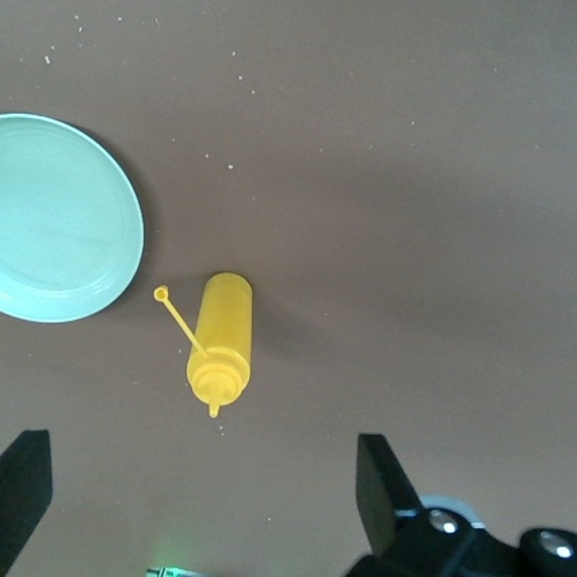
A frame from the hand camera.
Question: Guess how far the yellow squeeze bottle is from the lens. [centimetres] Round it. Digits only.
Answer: 38

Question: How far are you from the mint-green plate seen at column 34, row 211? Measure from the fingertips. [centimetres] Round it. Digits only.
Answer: 39

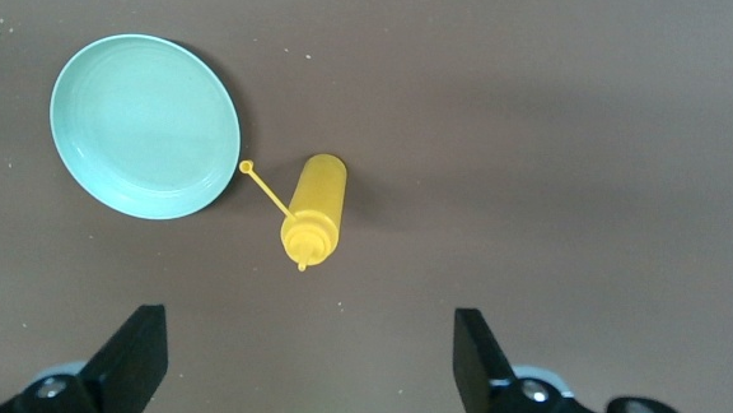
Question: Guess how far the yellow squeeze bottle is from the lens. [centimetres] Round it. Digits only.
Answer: 39

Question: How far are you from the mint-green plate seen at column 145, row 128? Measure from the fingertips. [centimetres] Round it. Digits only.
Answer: 42

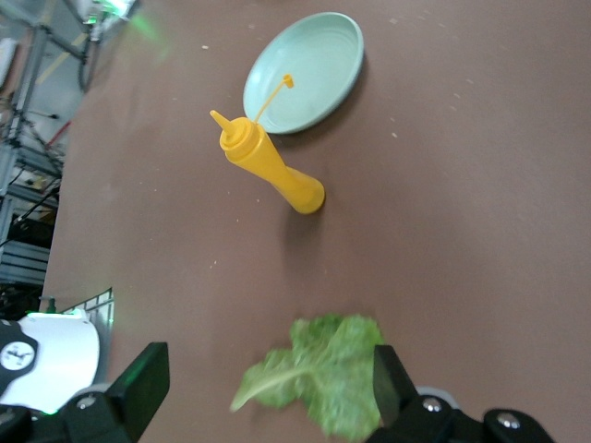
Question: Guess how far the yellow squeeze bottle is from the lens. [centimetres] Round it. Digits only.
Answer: 32

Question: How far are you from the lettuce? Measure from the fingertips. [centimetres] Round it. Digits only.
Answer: 20

